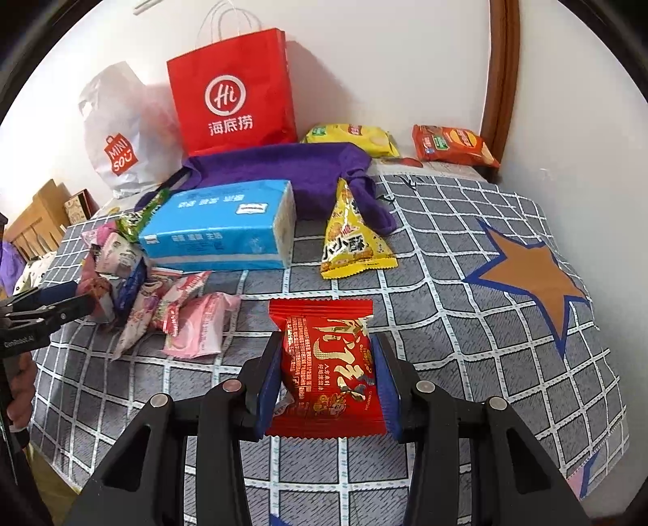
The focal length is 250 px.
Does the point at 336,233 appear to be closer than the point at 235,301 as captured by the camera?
No

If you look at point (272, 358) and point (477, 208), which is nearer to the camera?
point (272, 358)

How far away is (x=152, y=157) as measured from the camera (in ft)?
1.265

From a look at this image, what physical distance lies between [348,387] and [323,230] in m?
0.200

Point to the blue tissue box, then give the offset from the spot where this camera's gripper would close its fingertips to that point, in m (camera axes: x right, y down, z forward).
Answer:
(219,227), offset (-0.094, -0.077, 0.066)

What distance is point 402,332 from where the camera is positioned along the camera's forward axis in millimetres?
178

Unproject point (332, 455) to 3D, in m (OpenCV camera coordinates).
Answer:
(0.002, 0.109, 0.123)

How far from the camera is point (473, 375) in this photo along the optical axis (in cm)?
14.3

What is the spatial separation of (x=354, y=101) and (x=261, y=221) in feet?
1.428

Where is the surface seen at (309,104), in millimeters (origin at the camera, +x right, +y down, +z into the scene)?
(-44, -373, 453)

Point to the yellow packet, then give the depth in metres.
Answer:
(352, 239), 0.214 metres

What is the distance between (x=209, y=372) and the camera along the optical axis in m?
0.150

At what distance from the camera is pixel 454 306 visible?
187 mm

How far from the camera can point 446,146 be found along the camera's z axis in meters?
0.421

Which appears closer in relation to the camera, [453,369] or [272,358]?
[272,358]

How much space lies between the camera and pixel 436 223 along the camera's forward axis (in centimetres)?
27.4

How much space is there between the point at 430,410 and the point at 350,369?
4.2cm

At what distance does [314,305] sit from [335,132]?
427 mm

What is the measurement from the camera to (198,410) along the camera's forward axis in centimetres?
6.7
